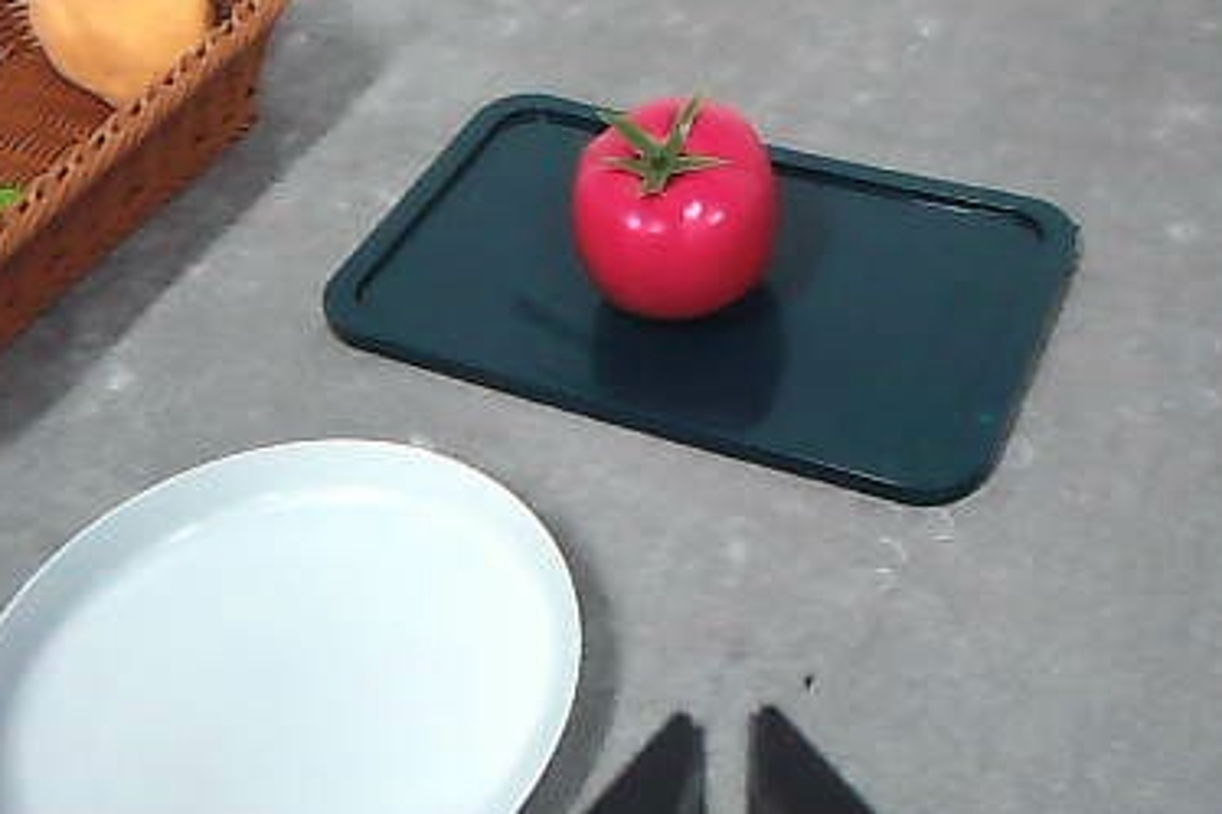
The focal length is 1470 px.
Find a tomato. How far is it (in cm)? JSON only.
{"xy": [674, 210], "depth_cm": 51.3}
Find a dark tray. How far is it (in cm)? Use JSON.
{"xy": [939, 367], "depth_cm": 53.3}
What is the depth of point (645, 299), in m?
0.532
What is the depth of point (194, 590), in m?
0.480
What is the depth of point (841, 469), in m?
0.497
